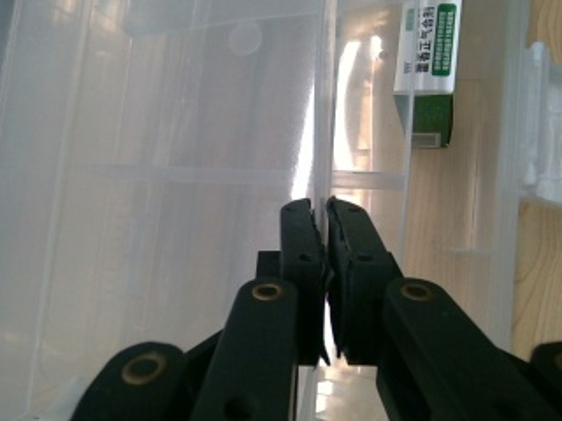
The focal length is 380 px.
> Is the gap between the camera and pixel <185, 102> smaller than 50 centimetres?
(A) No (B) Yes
(B)
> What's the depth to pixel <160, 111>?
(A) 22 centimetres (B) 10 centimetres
(A)
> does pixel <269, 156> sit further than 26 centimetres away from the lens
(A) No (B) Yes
(A)
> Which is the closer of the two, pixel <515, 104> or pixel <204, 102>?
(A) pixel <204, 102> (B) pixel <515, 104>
(B)
